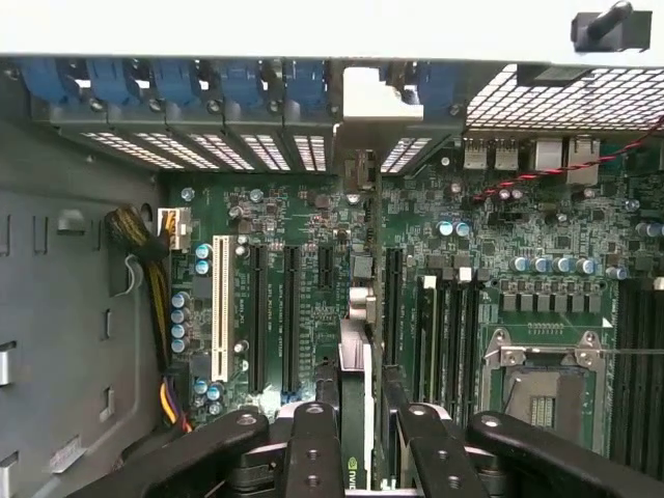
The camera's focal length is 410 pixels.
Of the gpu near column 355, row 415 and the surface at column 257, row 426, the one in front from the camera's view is the surface at column 257, row 426.
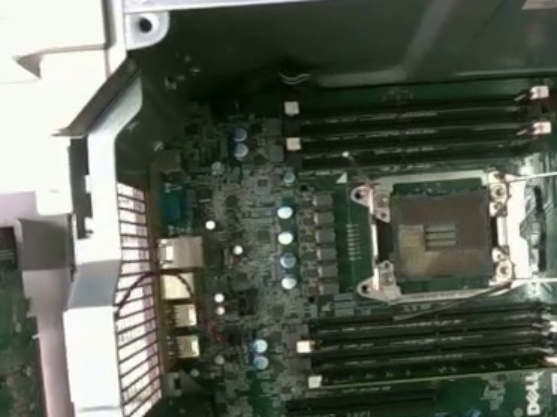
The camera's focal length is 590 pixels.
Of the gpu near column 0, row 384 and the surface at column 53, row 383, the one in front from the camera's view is the gpu near column 0, row 384.
